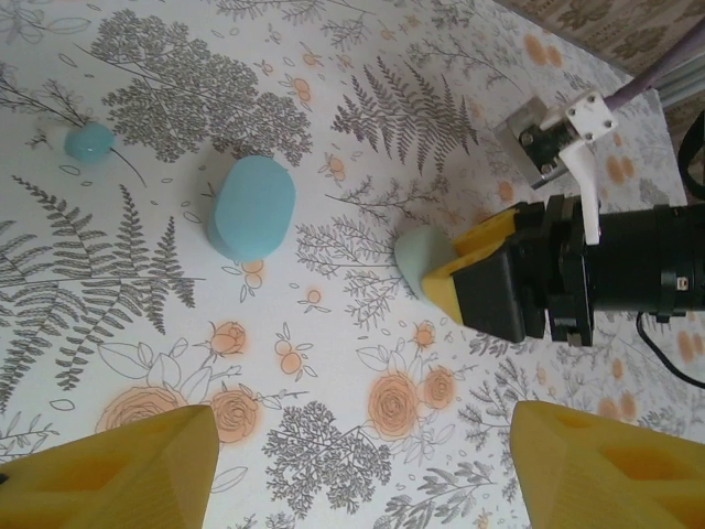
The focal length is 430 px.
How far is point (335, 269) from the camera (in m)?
0.278
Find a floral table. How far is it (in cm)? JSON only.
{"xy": [331, 330], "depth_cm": 26.7}
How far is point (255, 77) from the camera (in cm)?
27.6
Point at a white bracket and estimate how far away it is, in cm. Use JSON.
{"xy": [582, 143], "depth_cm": 20.1}
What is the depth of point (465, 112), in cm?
39.1
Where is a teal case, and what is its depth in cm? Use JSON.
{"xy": [252, 206], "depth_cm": 23.0}
